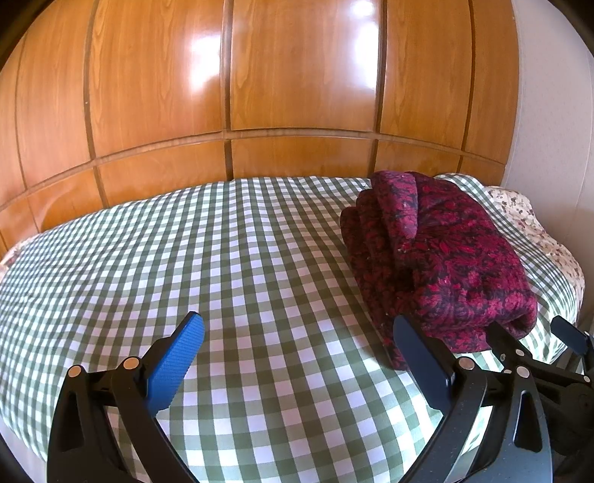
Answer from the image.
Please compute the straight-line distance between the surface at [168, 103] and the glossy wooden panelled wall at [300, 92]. Straight line: 34.1 cm.
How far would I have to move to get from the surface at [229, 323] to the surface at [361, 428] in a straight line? Straight line: 18.9 cm.
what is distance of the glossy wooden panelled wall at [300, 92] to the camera The depth is 51.6 cm.
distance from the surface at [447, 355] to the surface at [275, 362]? I'd say 18.9 cm.
